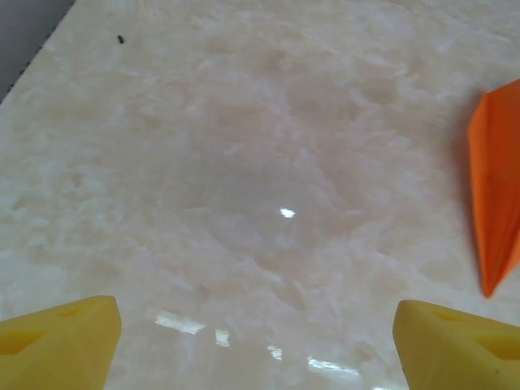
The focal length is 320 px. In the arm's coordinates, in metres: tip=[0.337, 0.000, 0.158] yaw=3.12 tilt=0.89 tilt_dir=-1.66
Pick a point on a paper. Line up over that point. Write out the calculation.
Paper: pixel (496, 121)
Spot straight below the gripper: (240, 333)
Offset right in the image ~ 0.223 m
Offset up in the image ~ 0.174 m
Image right, in the arm's axes = (cos(yaw), sin(yaw)) = (cos(3.12), sin(3.12)) = (-1.000, 0.022)
Image up, in the arm's axes = (-sin(yaw), cos(yaw)) = (-0.022, -1.000)
Move = offset right * image right + offset up * image up = 0.223 * (-1.000, 0.022) + 0.174 * (-0.022, -1.000) = (-0.227, -0.169) m
Target = tip + move = (0.337, 0.000) + (-0.227, -0.169) = (0.110, -0.169) m
Distance to move = sqrt((-0.227)**2 + (-0.169)**2) = 0.283 m
Lined up before moving (within 0.02 m)? 0.283 >= 0.02, so no
